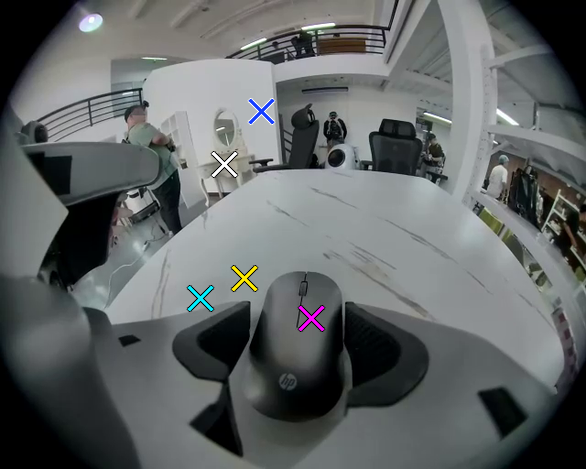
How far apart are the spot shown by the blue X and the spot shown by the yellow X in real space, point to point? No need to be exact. 219 cm
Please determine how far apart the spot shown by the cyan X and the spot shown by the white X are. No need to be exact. 207 cm
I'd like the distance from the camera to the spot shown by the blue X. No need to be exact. 145 cm
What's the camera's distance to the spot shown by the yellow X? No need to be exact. 14 cm
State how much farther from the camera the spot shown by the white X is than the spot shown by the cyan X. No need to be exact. 155 cm
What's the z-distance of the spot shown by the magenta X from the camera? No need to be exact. 7 cm
